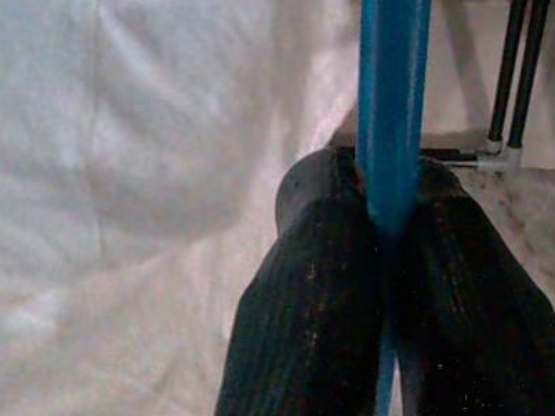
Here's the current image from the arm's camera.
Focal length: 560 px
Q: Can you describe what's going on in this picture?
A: Two dark, ribbed gripper fingers reach up from the bottom of the view, with a long blue bar running between them. Pale, wrinkled material covers much of the left side. Thin black rods with a light-coloured joint can be seen at the upper right.
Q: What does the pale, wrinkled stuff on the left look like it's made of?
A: It looks like a sheet of fabric or some other soft, flexible material.
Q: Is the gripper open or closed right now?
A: Closed, or nearly so
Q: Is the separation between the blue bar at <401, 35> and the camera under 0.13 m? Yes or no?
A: Yes.
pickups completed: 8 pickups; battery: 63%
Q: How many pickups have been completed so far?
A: 8 pickups
